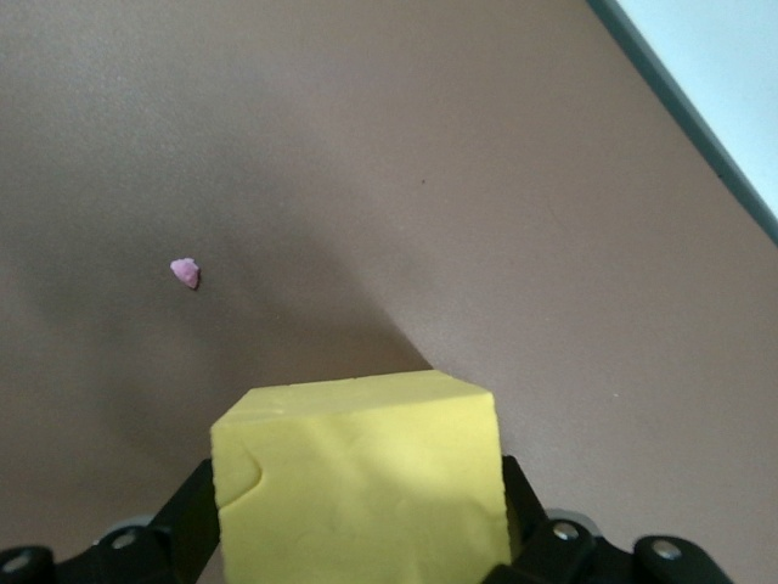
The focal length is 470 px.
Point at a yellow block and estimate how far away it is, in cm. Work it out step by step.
Position in the image: (353, 481)
Opposite edges: (217, 498), (500, 472)
Apparent size = sqrt((500 - 217)^2 + (498 - 472)^2) = 284 px
True size: about 6.1 cm
Depth = focal length * true size / apparent size = 470 * 6.1 / 284 = 10.1 cm
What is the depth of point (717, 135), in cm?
19.4
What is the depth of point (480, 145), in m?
0.174
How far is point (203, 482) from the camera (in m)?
0.133
